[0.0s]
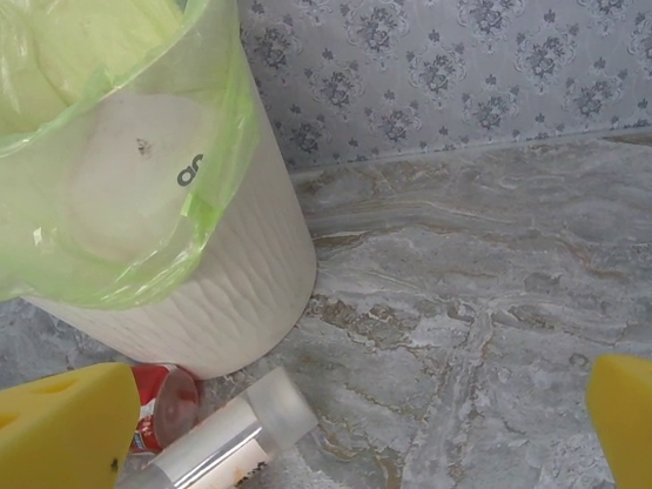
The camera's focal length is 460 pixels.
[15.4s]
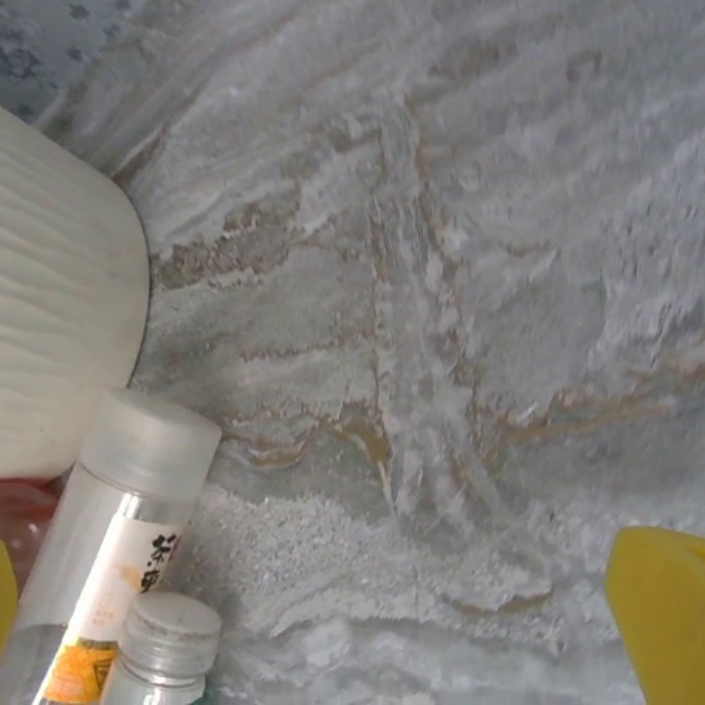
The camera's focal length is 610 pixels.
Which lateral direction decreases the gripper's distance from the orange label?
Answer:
left
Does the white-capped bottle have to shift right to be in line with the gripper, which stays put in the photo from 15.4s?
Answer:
Yes
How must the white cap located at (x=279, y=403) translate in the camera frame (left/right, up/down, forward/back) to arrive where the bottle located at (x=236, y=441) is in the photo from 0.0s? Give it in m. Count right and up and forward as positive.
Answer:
(-0.030, -0.022, -0.015)
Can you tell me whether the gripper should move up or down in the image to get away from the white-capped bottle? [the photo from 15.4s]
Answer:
up
